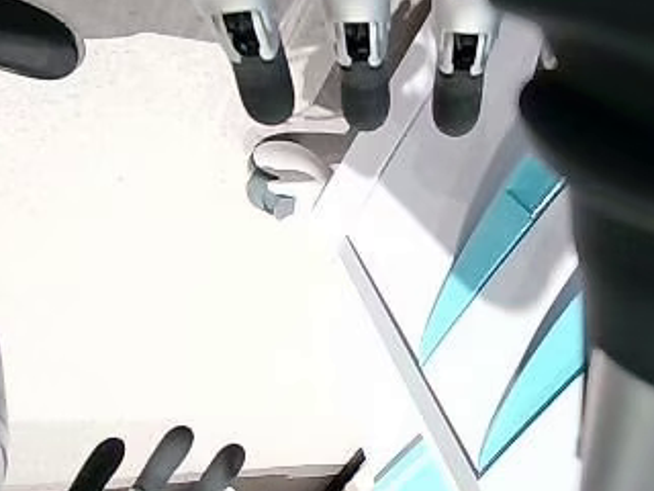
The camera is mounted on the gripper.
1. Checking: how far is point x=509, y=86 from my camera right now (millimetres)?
Its depth is about 541 millimetres.
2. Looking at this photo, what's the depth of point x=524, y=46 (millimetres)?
Approximately 537 millimetres.
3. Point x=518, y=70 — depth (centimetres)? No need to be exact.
54 centimetres from the camera.
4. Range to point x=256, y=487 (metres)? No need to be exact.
Roughly 1.36 metres.
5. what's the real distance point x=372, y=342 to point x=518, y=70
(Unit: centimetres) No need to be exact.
About 35 centimetres, straight-line.
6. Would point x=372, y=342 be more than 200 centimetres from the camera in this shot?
no
